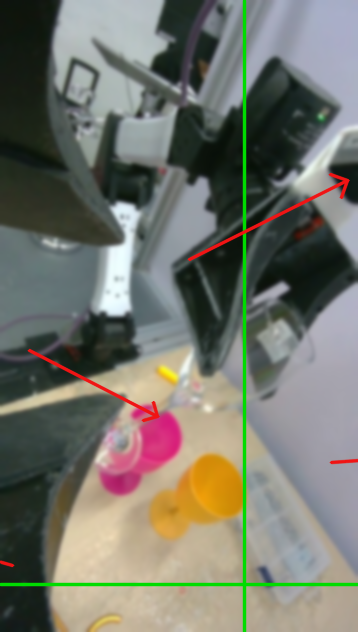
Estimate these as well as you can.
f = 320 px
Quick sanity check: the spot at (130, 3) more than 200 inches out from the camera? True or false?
False.

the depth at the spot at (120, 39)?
Measured from the camera, the spot at (120, 39) is 87.0 inches away.

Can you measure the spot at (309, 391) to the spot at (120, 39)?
The direct distance between the spot at (309, 391) and the spot at (120, 39) works out to 106.1 inches.

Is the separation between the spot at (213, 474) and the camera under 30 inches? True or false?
True.

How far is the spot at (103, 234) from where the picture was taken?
The z-distance from the camera to the spot at (103, 234) is 5.0 inches.

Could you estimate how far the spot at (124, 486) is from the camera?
Seen from the camera, the spot at (124, 486) lies at a depth of 21.2 inches.

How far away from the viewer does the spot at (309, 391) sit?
The distance from the camera to the spot at (309, 391) is 25.4 inches.

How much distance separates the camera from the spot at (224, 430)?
As far as I can tell, the spot at (224, 430) is 27.5 inches from the camera.

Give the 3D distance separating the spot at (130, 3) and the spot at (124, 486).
A string stretched from the spot at (130, 3) to the spot at (124, 486) would measure 112.2 inches.

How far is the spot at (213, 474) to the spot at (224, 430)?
The Euclidean distance from the spot at (213, 474) to the spot at (224, 430) measures 8.9 inches.

